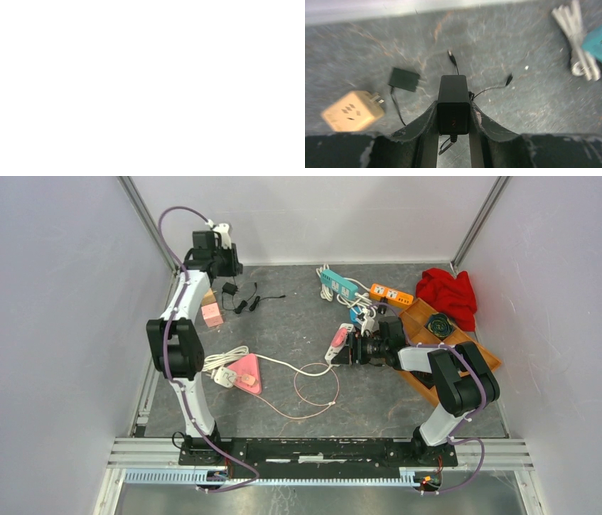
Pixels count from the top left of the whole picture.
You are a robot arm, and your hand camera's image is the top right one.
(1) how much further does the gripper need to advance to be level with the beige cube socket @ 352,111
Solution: 3.4 cm.
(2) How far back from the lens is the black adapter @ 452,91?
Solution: 13.1 cm.
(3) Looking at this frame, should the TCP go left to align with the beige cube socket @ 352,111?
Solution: Yep.
